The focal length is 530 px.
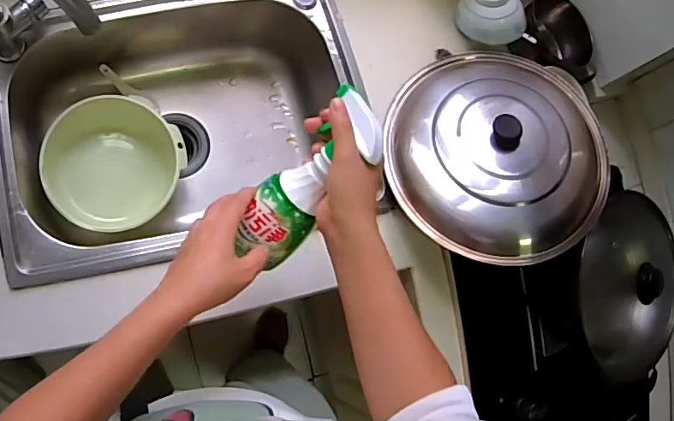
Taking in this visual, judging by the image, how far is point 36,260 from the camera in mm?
567

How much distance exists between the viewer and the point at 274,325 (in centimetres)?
136.4

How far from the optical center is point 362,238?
462mm

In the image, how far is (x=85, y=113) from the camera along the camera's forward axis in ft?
2.86

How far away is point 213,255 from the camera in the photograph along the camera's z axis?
0.42m

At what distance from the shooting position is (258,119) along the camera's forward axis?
0.86m

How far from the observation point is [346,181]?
467mm

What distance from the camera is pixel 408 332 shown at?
44.5cm

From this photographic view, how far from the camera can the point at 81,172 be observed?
0.77 metres

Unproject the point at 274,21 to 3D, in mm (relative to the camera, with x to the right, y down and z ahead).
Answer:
(-85, -283, 751)
